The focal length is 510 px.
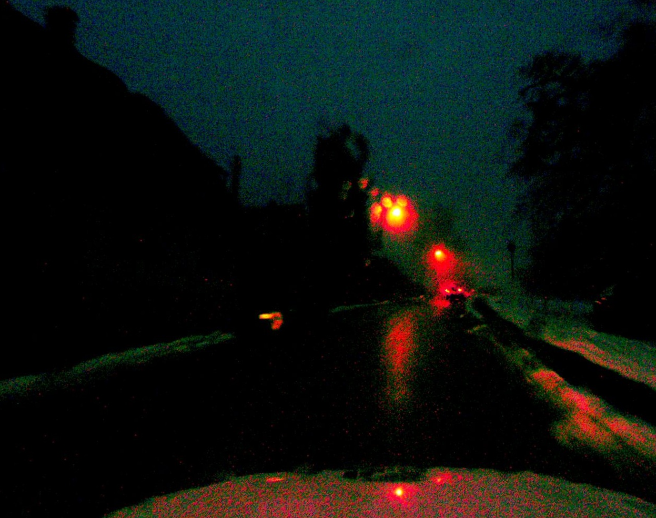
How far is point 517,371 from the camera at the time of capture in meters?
7.35

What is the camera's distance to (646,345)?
8398 mm

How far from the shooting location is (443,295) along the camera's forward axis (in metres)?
46.0

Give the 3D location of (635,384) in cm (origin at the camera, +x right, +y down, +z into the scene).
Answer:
(387, 154, 599)

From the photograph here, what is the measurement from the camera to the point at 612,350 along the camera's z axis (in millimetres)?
8023

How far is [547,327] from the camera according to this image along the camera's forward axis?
12170 millimetres

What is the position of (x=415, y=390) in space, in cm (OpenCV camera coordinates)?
(125, 178, 687)

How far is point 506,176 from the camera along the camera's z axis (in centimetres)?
1264

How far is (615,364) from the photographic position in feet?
23.3

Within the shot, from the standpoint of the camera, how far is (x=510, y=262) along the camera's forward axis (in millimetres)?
16466

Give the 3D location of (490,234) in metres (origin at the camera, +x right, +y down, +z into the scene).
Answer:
(5.54, -0.82, 16.70)

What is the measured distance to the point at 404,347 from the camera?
11.0m
